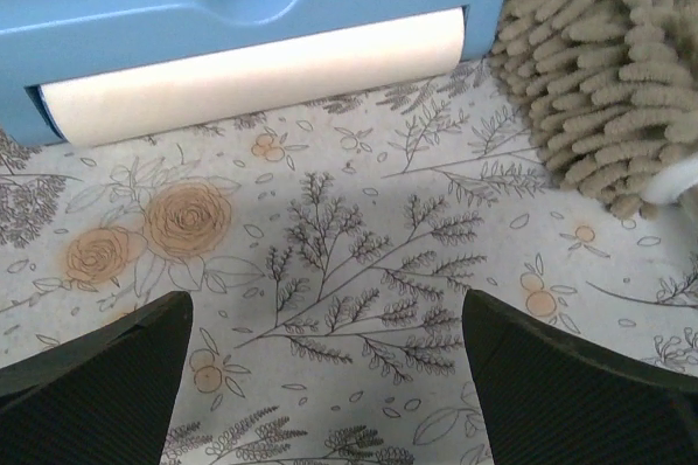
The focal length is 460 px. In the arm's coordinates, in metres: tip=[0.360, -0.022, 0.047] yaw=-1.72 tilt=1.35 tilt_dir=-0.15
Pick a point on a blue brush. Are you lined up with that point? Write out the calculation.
Blue brush: pixel (25, 40)
Spot straight below the gripper: (325, 329)
Gap right in the picture ≈ -0.111 m
Gap up in the picture ≈ 0.090 m
Picture right, in the arm's axes = (cos(yaw), sin(yaw)) = (cos(-1.72), sin(-1.72)) = (-0.149, -0.989)
Picture up, in the arm's axes = (-sin(yaw), cos(yaw)) = (0.989, -0.149)
Move = gap right · picture right + gap up · picture up = -0.111 · (-0.149, -0.989) + 0.090 · (0.989, -0.149) = (0.106, 0.096) m
New position = tip + move = (0.360, -0.022) + (0.106, 0.096) = (0.466, 0.074) m
Length of the move = √(0.106² + 0.096²) = 0.143 m
Lined up (within 0.02 m)? 0.143 ≥ 0.02, so no
